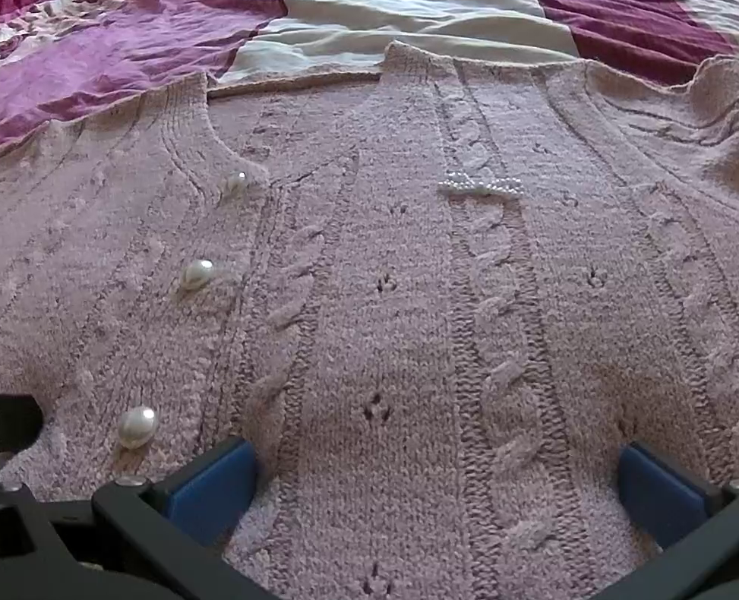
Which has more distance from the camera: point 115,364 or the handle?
can't see any handle
Guess how far the small beaded bow is from the lens. Roughly is fine. Spell it out.
twenty-three centimetres
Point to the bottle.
no bottle in this image
Estimate the distance from the camera to point 8,448. Roughly is fine. Spell it out.
fourteen centimetres
